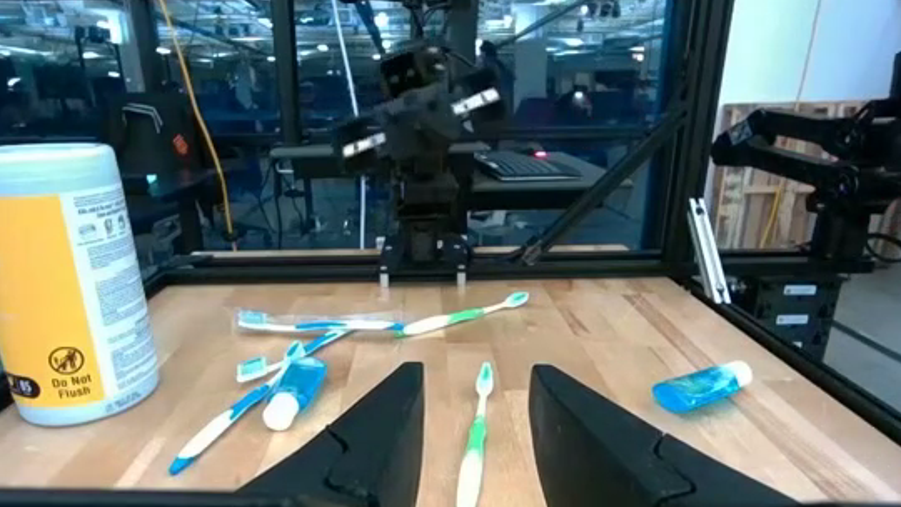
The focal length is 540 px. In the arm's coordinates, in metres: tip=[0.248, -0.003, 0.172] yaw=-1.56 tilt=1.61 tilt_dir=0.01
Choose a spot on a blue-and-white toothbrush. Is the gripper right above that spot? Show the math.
Blue-and-white toothbrush: pixel (214, 429)
Spot straight below the gripper: below the picture
Error right in the picture ≈ -0.173 m
Error up in the picture ≈ 0.269 m
Picture right, in the arm's axes = (cos(yaw), sin(yaw)) = (cos(-1.56), sin(-1.56)) = (0.011, -1.000)
Picture up, in the arm's axes = (-sin(yaw), cos(yaw)) = (1.000, 0.011)
Move = error right × picture right + error up × picture up = -0.173 × (0.011, -1.000) + 0.269 × (1.000, 0.011) = (0.267, 0.176) m
Goal = tip + move = (0.248, -0.003) + (0.267, 0.176) = (0.515, 0.173) m
Distance to move = √(0.267² + 0.176²) = 0.320 m
Lined up (within 0.02 m)? 0.320 ≥ 0.02, so no
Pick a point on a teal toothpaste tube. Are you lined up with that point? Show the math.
Teal toothpaste tube: pixel (708, 386)
Spot straight below the gripper: below the picture
Error right in the picture ≈ 0.229 m
Error up in the picture ≈ 0.310 m
Picture right, in the arm's axes = (cos(yaw), sin(yaw)) = (cos(-1.56), sin(-1.56)) = (0.011, -1.000)
Picture up, in the arm's axes = (-sin(yaw), cos(yaw)) = (1.000, 0.011)
Move = error right × picture right + error up × picture up = 0.229 × (0.011, -1.000) + 0.310 × (1.000, 0.011) = (0.313, -0.226) m
Goal = tip + move = (0.248, -0.003) + (0.313, -0.226) = (0.561, -0.229) m
Distance to move = √(0.313² + (-0.226)²) = 0.386 m
Lined up (within 0.02 m)? 0.386 ≥ 0.02, so no
